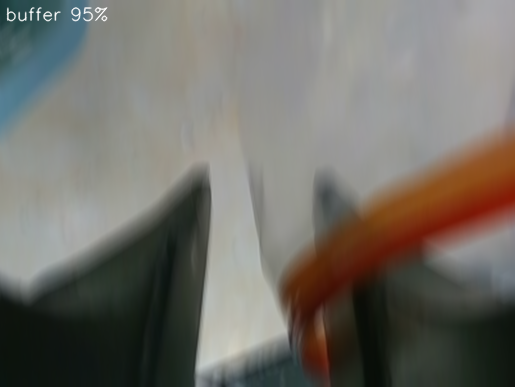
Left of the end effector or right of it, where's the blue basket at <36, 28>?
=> left
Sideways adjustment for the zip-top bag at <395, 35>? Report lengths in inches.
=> right by 4.3 inches
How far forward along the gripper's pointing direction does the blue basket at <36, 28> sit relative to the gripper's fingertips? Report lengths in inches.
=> about 1.8 inches
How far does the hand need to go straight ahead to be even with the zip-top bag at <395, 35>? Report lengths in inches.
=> about 9.5 inches
